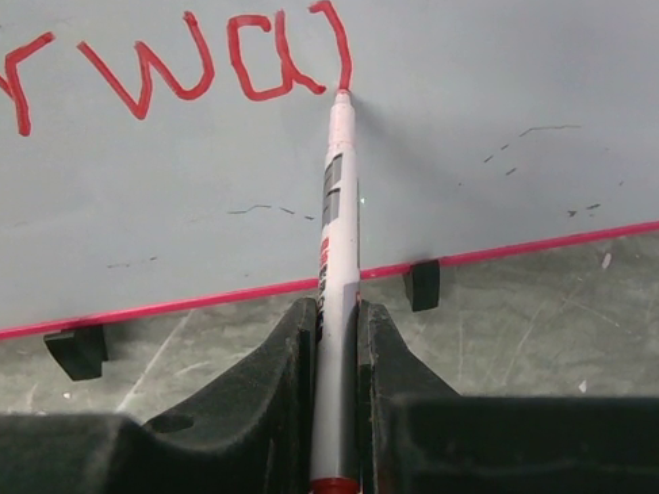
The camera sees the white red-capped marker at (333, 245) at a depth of 15.2 cm.
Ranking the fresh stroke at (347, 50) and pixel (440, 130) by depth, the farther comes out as pixel (440, 130).
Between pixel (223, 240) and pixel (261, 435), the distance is 16.9 cm.
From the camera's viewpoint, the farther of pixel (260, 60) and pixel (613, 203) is pixel (613, 203).
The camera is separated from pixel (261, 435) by 7.2 cm.
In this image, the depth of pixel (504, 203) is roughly 24.2 cm.
